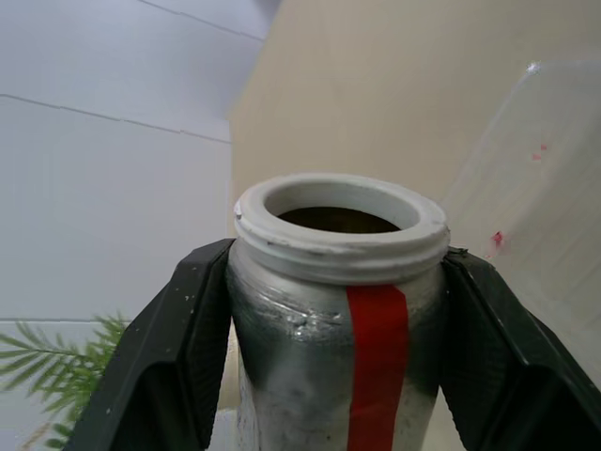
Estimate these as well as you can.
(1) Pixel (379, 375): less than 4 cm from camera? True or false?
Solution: false
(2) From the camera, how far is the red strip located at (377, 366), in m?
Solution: 0.066 m
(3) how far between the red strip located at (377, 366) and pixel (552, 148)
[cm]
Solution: 19.1 cm
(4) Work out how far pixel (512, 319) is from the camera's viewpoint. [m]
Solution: 0.064 m
